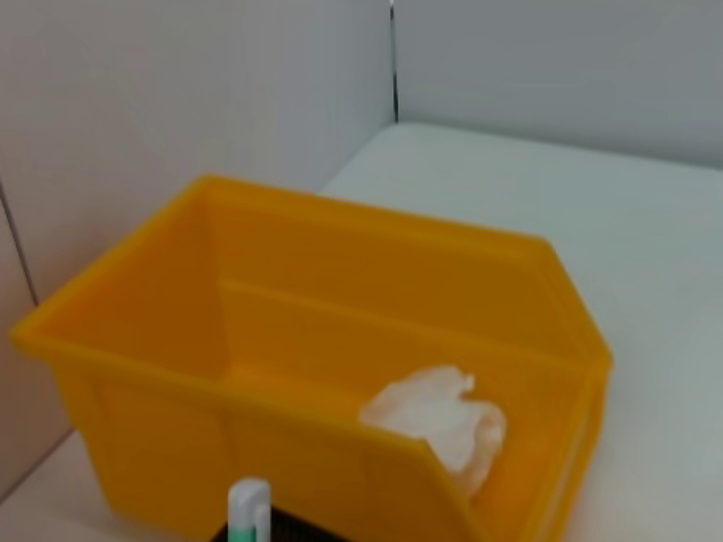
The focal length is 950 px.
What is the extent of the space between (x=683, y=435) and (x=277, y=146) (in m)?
0.32

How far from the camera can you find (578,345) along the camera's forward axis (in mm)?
433

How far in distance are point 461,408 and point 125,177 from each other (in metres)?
0.21

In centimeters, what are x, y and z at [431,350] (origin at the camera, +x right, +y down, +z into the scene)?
(3.5, 3.9, 46.8)

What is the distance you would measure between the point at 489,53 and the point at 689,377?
0.33 m

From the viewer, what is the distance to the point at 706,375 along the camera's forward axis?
513 millimetres

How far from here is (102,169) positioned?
484 mm

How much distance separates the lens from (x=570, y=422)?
1.333ft

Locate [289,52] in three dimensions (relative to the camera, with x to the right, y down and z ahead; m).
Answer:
(-0.047, -0.143, 0.621)

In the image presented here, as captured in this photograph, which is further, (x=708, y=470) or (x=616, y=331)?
(x=616, y=331)

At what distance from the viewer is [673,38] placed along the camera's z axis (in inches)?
26.29

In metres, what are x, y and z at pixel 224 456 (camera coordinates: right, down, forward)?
(-0.054, 0.073, 0.381)

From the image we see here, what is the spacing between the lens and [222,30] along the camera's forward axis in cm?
55.0

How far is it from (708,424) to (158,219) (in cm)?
29.3

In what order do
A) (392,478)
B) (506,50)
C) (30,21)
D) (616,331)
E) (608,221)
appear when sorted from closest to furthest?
1. (392,478)
2. (30,21)
3. (616,331)
4. (608,221)
5. (506,50)

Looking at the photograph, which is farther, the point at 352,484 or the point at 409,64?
the point at 409,64

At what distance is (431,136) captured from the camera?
2.503ft

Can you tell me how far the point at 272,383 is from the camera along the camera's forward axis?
522 mm

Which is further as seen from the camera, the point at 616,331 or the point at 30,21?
the point at 616,331

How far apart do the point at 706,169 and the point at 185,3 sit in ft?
1.30

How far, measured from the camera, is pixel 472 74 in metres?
0.75

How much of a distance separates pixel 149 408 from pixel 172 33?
8.68 inches

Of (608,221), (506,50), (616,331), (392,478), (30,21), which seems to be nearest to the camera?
(392,478)
